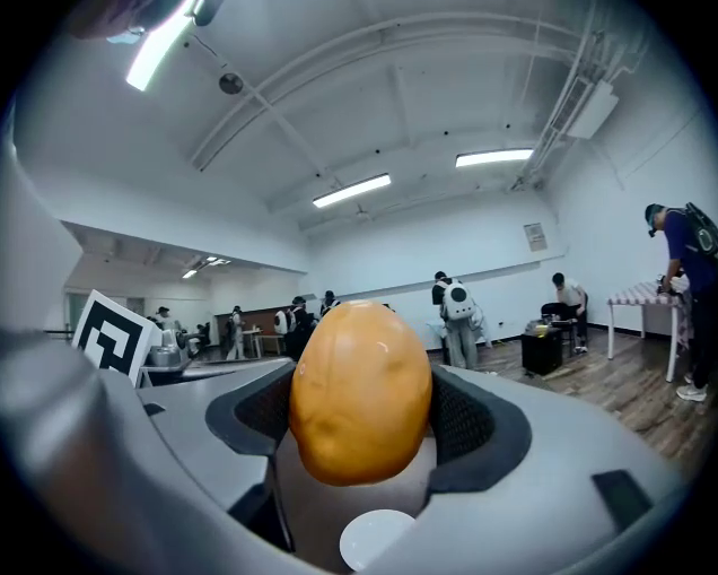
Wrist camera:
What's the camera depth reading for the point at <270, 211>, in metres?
Looks like 3.35 meters.
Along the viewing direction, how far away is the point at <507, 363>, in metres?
Roughly 2.00 meters.
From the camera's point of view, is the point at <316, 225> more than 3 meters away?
Yes
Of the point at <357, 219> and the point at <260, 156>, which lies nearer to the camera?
Going with the point at <260, 156>.
